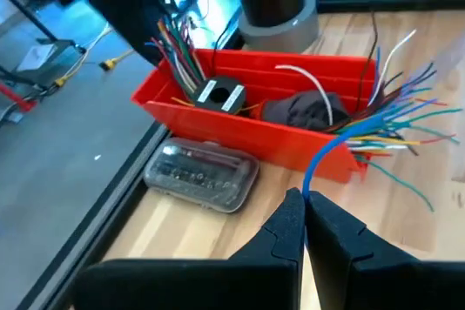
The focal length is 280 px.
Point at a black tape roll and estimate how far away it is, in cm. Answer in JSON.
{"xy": [220, 95], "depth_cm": 35.1}
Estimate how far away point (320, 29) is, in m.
0.49
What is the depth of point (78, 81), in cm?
231.1
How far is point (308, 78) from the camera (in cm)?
31.5
